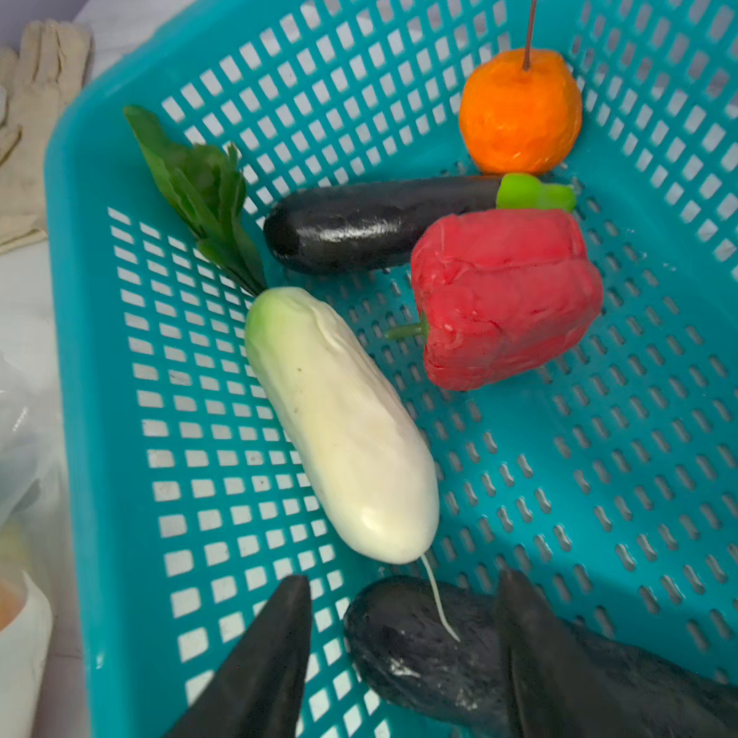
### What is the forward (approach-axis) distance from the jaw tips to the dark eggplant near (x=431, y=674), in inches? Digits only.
0.7

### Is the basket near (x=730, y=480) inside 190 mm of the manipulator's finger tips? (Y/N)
Y

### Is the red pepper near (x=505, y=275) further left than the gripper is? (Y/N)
N

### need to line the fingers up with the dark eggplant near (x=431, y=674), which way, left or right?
right

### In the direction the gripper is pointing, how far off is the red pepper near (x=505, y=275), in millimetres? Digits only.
88

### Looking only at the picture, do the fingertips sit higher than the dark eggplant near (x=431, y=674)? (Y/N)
Y

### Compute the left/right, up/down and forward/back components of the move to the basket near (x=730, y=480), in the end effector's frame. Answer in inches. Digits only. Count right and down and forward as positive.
5.2, 1.0, 2.4

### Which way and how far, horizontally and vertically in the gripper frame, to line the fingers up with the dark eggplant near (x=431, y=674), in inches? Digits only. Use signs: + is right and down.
0.5, 2.6

